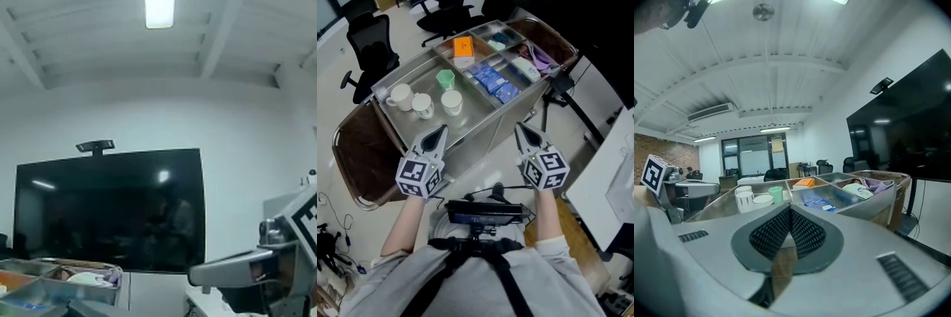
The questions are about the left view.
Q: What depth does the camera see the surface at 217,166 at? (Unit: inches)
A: 71.9
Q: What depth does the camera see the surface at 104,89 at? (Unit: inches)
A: 76.3
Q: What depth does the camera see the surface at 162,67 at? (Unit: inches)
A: 83.5
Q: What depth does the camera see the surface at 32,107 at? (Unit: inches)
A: 69.4
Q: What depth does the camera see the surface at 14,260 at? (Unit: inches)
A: 20.8
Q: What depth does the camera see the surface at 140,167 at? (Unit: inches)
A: 45.5
